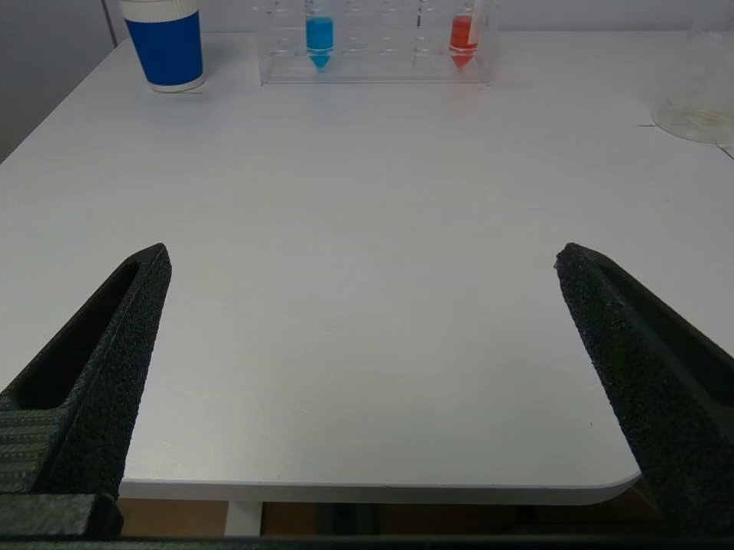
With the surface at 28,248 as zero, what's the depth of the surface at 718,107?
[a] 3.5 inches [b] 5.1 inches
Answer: [b] 5.1 inches
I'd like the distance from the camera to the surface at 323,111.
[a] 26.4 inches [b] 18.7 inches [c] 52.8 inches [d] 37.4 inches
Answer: [b] 18.7 inches
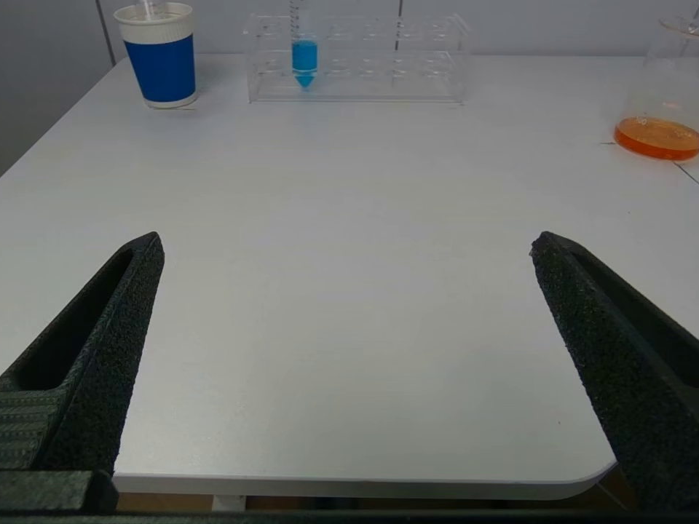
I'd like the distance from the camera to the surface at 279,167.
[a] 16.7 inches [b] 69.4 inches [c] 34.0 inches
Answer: [a] 16.7 inches
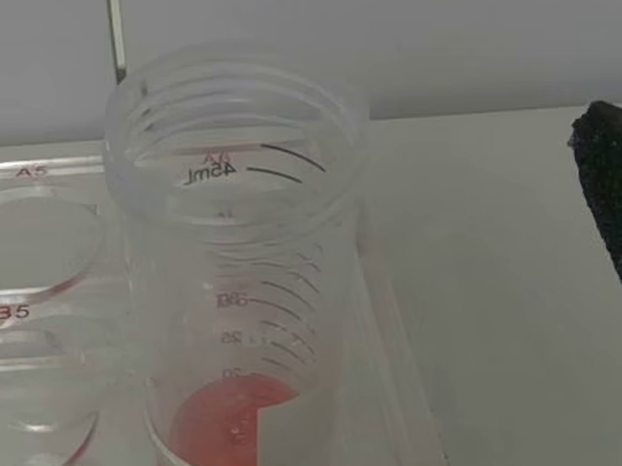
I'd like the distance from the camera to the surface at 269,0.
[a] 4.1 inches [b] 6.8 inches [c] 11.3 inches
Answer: [c] 11.3 inches
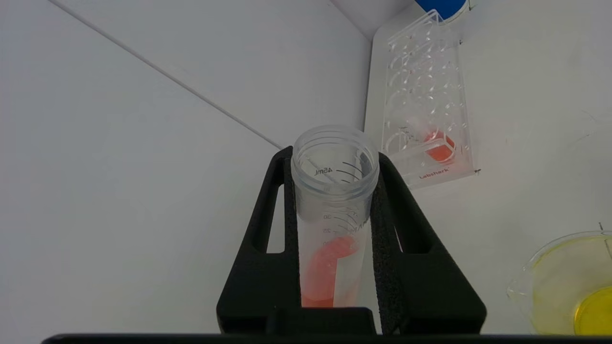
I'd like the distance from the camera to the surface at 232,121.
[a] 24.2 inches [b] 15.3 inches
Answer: [b] 15.3 inches
